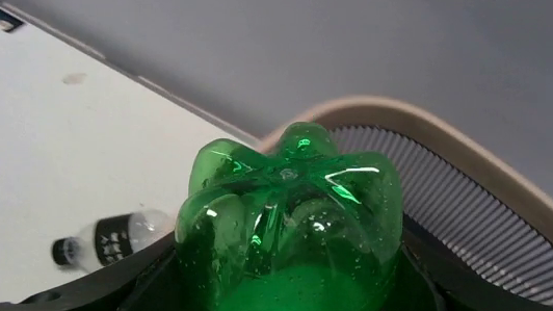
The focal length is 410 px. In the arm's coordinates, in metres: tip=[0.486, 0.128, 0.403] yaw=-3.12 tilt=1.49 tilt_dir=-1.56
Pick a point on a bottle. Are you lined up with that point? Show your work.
Bottle: at (106, 241)
Going straight down, the gripper lands at: (295, 226)
Gap right in the picture ≈ -0.184 m
Gap up in the picture ≈ 0.132 m (as if seen from straight overhead; perspective puts the point's pixel below the landing spot)
Picture right, in the arm's axes = (cos(yaw), sin(yaw)) = (cos(-3.12), sin(-3.12)) = (-1.000, -0.022)
Picture up, in the arm's axes = (-sin(yaw), cos(yaw)) = (0.022, -1.000)
Move = gap right × picture right + gap up × picture up = -0.184 × (-1.000, -0.022) + 0.132 × (0.022, -1.000) = (0.187, -0.128) m
Target = tip + move = (0.486, 0.128) + (0.187, -0.128) = (0.673, 0.000) m
Length of the move = √(0.187² + (-0.128)²) = 0.227 m
Lined up (within 0.02 m)? 0.227 ≥ 0.02, so no
